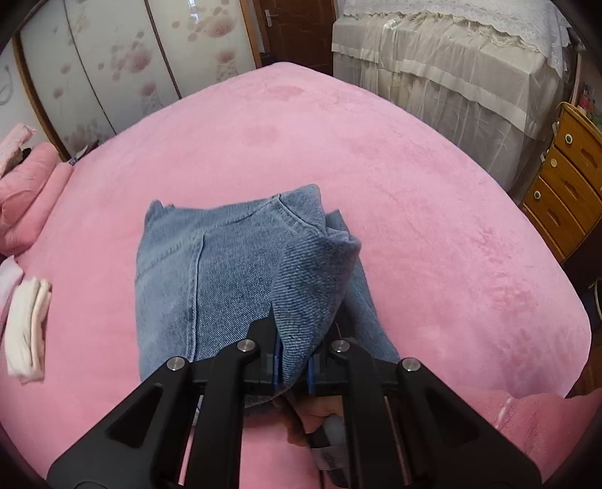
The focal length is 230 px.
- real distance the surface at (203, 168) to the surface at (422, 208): 514 mm
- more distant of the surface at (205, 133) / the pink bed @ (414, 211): the surface at (205, 133)
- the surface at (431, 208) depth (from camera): 381 mm
